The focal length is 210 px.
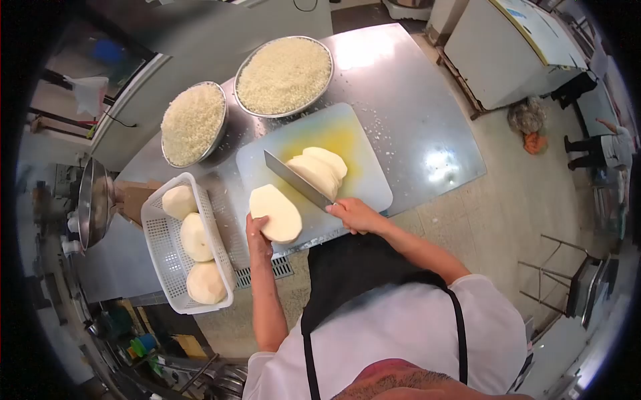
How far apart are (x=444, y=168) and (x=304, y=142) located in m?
0.439

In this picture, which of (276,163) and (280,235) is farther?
(276,163)

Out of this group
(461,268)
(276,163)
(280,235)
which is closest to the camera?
(461,268)

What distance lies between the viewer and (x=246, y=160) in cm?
59.2

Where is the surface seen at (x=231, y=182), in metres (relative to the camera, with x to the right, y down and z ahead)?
(-0.340, -0.062, 0.636)

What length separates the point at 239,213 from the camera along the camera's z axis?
2.056 feet

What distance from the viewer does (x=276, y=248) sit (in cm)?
59.9

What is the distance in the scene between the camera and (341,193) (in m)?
0.561

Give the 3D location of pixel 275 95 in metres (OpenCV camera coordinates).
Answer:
(-0.152, -0.282, 0.488)

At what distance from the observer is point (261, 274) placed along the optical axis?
1.397 ft

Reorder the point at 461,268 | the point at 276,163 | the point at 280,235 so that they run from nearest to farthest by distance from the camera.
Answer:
the point at 461,268 < the point at 280,235 < the point at 276,163

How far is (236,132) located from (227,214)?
287mm

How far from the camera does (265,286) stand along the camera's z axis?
42.2cm

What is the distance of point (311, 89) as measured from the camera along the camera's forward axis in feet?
1.615

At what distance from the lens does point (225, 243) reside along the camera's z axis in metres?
0.634

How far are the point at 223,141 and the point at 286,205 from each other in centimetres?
38.5

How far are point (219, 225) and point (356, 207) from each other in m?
0.484

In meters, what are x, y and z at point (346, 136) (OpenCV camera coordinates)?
(0.041, -0.178, 0.556)

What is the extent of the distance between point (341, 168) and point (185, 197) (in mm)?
506

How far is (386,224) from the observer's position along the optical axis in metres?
0.435

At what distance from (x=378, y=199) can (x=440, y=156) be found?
0.835 feet
